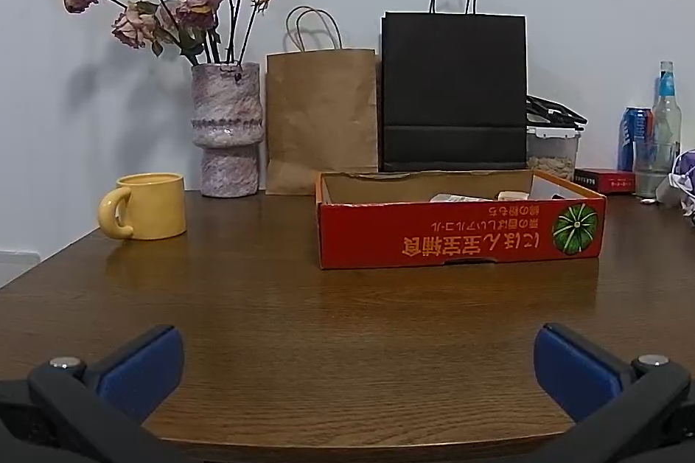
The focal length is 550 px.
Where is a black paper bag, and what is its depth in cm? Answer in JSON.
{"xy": [451, 71], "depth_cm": 93.2}
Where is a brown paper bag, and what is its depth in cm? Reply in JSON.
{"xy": [320, 94], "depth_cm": 99.1}
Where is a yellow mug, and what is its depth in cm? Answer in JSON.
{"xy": [144, 208], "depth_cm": 68.3}
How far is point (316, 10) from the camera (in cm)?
101.6
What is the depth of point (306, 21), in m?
1.020
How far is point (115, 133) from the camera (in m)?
1.067
